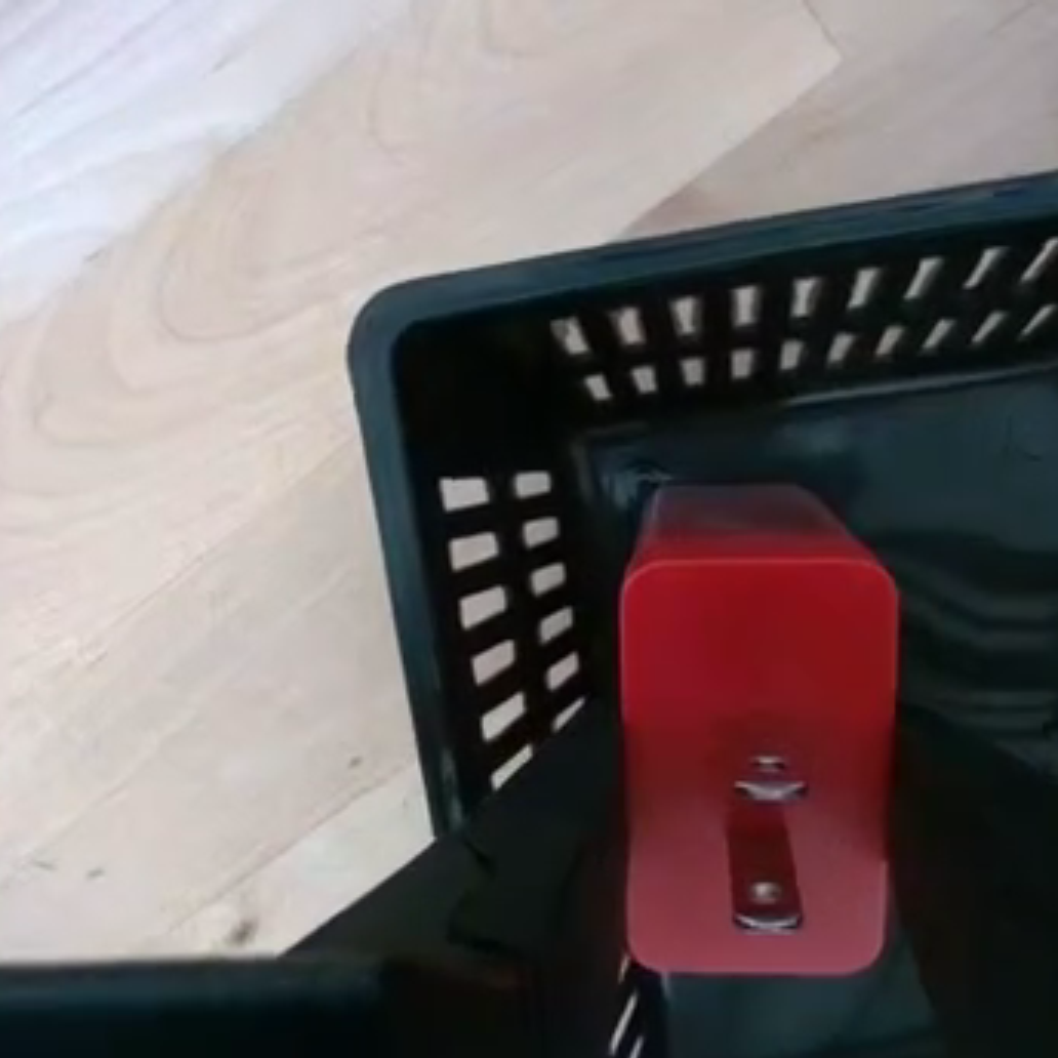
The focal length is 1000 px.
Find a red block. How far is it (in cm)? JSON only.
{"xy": [761, 708], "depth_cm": 9.9}
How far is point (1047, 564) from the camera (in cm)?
15.4
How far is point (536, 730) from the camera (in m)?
0.131
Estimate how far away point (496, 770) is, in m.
0.124
